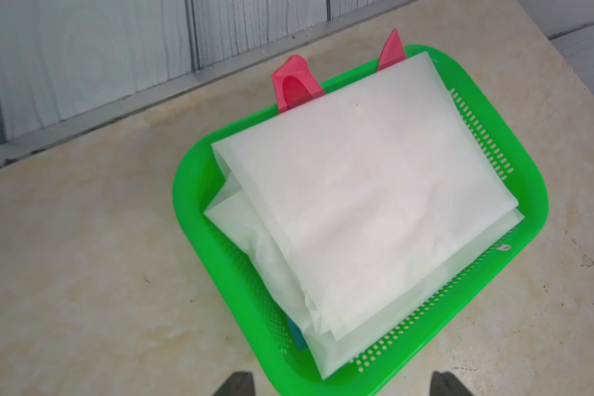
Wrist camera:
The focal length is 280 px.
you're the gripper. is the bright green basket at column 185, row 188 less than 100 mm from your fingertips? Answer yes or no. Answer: No.
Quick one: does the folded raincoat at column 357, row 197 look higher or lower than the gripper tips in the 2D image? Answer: Higher.
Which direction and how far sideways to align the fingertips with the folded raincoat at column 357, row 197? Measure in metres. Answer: 0.024 m right.
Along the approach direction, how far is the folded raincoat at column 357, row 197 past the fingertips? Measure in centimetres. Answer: 18.0 cm.
